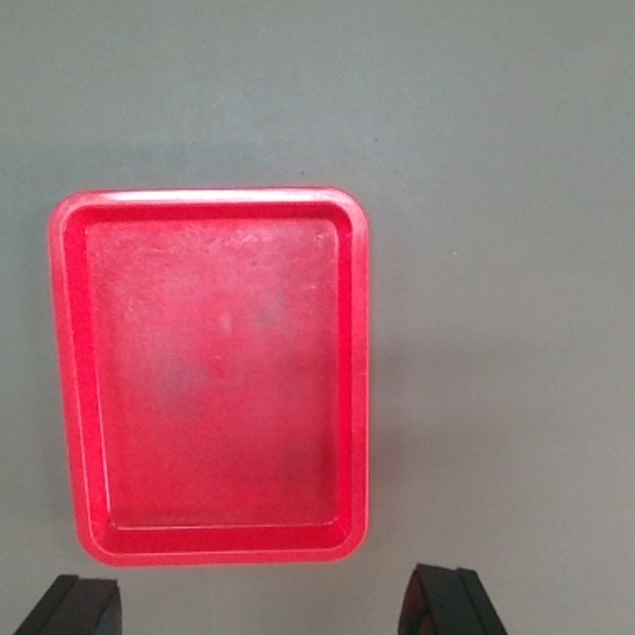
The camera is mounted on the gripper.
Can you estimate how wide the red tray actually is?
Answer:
0.265 m
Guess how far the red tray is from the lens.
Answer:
0.576 m
